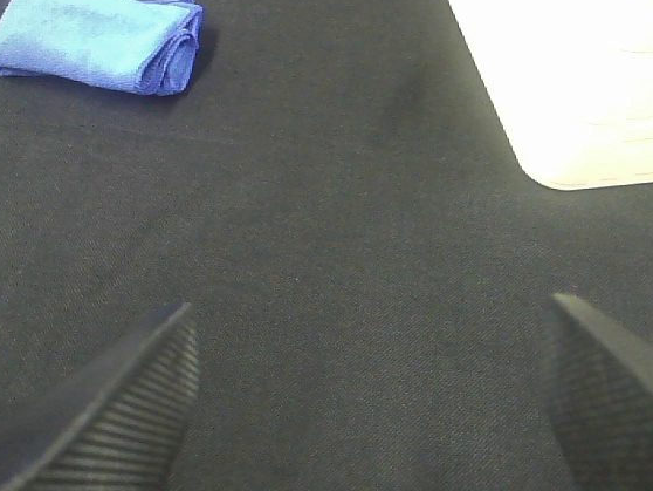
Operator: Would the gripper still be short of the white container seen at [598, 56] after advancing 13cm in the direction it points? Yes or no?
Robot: Yes.
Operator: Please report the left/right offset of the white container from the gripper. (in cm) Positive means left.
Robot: -14.2
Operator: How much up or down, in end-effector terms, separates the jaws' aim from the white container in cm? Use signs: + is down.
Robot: -2.2
